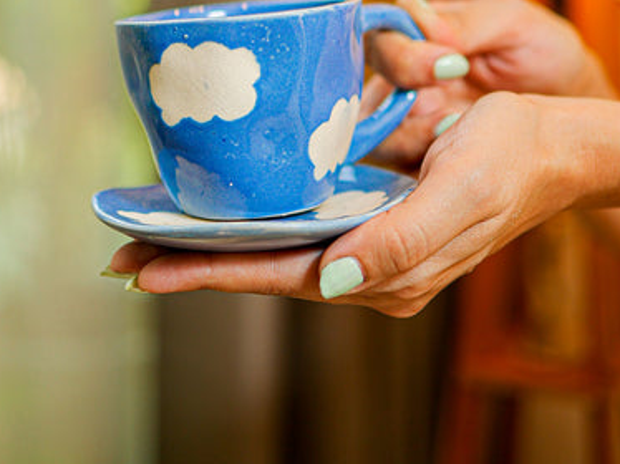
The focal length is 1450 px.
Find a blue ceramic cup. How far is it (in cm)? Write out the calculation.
Location: (256, 98)
Endpoints: (140, 115), (411, 91)
Size in the image = √((411 − 140)² + (115 − 91)²) = 272 px
Real size ≈ 11.6 cm
Depth = focal length × real size ÷ size in the image = 1450 × 11.6 ÷ 272 = 61.8 cm
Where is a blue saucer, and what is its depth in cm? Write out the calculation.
Location: (254, 232)
Endpoints: (108, 226), (413, 186)
Size in the image = √((413 − 108)² + (226 − 186)²) = 308 px
Real size ≈ 13.2 cm
Depth = focal length × real size ÷ size in the image = 1450 × 13.2 ÷ 308 = 62.1 cm
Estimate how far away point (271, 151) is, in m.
0.614
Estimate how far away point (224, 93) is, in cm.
60.0
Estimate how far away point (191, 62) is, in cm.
59.6
